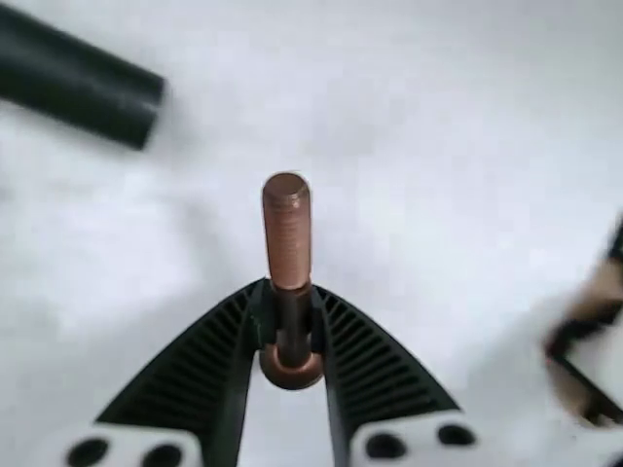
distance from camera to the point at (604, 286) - 20.3 cm.
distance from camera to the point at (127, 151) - 11.9 cm.
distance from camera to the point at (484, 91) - 14.2 cm.
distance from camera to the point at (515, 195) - 16.4 cm.
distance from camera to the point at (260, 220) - 13.9 cm.
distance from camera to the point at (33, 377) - 14.2 cm.
